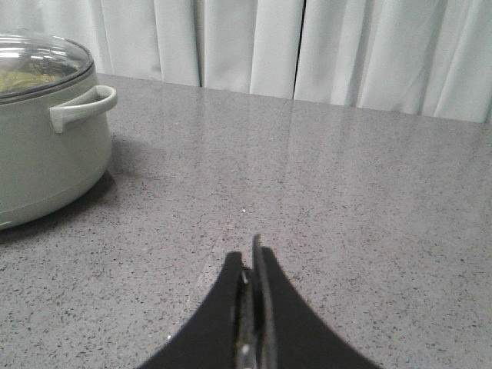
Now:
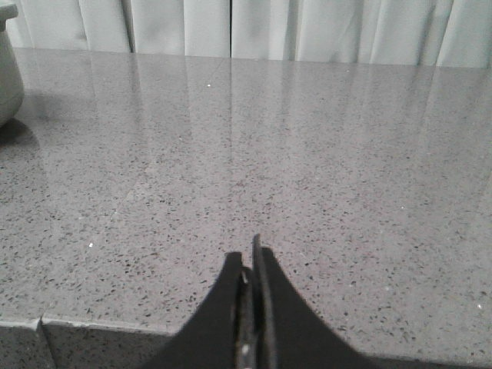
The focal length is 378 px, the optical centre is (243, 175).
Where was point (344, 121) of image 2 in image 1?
[402, 199]
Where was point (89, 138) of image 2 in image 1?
[165, 203]
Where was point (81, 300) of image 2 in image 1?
out of view
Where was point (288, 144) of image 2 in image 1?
[344, 228]
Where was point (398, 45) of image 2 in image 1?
[467, 101]
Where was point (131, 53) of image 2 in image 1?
[200, 88]
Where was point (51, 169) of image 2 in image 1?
[134, 239]
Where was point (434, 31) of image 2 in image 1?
out of view
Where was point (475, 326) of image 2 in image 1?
out of view
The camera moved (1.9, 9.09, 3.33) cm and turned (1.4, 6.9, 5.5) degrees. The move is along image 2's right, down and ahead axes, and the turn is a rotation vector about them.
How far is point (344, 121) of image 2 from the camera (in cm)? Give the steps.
Match in image 1: (402, 199)
Lens distortion: small
Corrected for the turn = (402, 199) rotated by (-1.4, -6.9, -5.5) degrees = (353, 194)
Parallax in y = 194 − 121 = 73 px
Pixels from centre = 194 − 175 = 19 px
Depth = (focal length × move down − pixels from centre × move ahead) / parallax = (378 × 9.09 − 19 × 3.33) / 73 = (3436.02 − 63.27) / 73 = 3372.75 / 73 = 46.2 cm
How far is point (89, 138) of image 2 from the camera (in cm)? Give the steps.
Match in image 1: (165, 203)
Lens distortion: small
Corrected for the turn = (165, 203) rotated by (-1.4, -6.9, -5.5) degrees = (120, 223)
Parallax in y = 223 − 138 = 85 px
Pixels from centre = 223 − 175 = 48 px
Depth = (focal length × move down − pixels from centre × move ahead) / parallax = (378 × 9.09 − 48 × 3.33) / 85 = (3436.02 − 159.84) / 85 = 3276.18 / 85 = 38.5 cm
